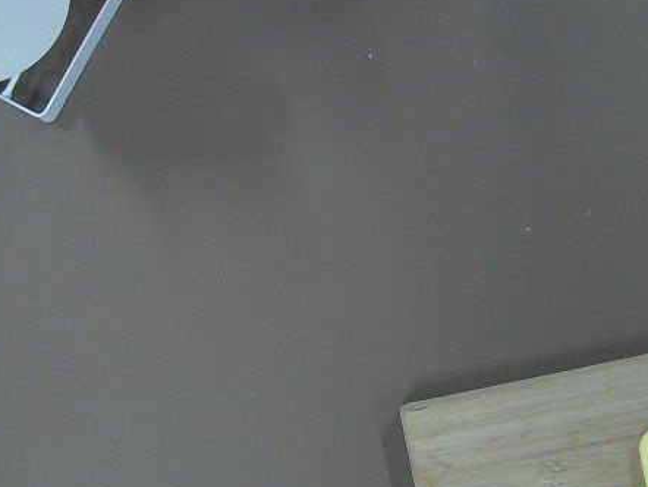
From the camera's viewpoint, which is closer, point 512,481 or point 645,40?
point 512,481

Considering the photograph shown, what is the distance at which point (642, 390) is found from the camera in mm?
371

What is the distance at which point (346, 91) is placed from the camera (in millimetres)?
397

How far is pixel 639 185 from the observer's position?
39.4cm

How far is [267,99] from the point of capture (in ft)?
1.30

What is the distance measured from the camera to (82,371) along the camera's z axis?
15.17 inches

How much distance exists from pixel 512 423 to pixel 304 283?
137mm

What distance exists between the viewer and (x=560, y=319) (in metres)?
0.39

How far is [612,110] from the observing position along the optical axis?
0.40 metres

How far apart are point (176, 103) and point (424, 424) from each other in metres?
0.23

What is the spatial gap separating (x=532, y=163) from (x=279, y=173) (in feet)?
0.48

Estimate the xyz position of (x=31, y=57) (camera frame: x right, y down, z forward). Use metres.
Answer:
(-0.132, -0.084, 0.307)

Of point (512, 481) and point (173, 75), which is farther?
point (173, 75)

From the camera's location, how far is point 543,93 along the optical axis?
397 mm

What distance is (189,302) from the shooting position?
15.29 inches

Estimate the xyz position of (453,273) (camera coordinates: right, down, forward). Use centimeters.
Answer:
(7.4, 1.7, 39.0)

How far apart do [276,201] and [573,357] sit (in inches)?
7.48

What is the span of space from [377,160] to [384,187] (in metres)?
0.02

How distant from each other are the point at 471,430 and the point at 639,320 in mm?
116

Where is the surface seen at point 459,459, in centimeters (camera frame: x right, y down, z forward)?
(7.3, 11.7, 36.9)
